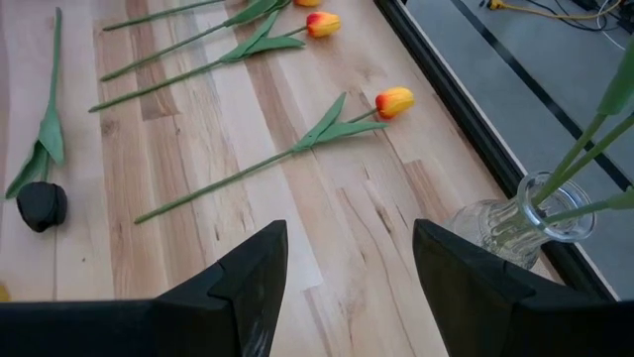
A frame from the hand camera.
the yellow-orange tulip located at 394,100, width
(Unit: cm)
about 3.0cm
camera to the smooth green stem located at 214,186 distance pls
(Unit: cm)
about 32.9cm
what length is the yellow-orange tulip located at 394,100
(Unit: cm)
about 4.3cm
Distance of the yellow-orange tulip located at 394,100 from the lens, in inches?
about 14.6in
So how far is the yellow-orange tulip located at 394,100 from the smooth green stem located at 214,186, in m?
about 0.222m
